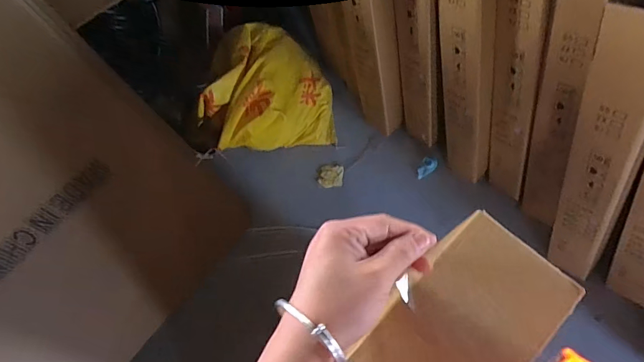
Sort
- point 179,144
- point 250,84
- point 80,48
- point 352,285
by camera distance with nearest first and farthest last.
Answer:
point 352,285
point 80,48
point 179,144
point 250,84

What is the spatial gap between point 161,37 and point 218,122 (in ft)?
1.053

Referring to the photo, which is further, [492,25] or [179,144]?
[179,144]

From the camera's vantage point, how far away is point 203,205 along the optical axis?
112.4cm

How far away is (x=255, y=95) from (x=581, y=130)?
80.5cm

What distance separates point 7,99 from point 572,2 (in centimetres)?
108.1

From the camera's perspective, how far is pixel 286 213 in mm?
1287

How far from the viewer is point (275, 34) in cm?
121.9

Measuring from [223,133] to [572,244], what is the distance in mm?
1015

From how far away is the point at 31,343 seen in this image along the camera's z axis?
3.032 ft

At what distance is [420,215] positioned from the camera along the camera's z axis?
1.295 m

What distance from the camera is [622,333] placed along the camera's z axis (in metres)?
1.113

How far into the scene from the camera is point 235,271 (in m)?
1.254

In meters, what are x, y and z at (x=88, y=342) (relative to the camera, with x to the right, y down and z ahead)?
(-0.624, 0.431, 1.036)

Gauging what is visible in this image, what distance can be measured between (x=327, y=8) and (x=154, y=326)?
1.060 m

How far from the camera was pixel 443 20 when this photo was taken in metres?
0.863

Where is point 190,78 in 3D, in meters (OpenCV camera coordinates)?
(-0.431, -0.336, 1.271)

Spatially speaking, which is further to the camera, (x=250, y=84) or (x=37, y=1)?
(x=250, y=84)

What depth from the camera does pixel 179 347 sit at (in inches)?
46.94

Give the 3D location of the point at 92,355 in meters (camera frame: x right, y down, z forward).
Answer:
(-0.622, 0.474, 1.053)

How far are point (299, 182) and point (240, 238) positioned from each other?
26.2 cm

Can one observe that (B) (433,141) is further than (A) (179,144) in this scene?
Yes

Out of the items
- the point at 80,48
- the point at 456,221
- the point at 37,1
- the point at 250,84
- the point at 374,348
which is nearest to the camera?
the point at 374,348
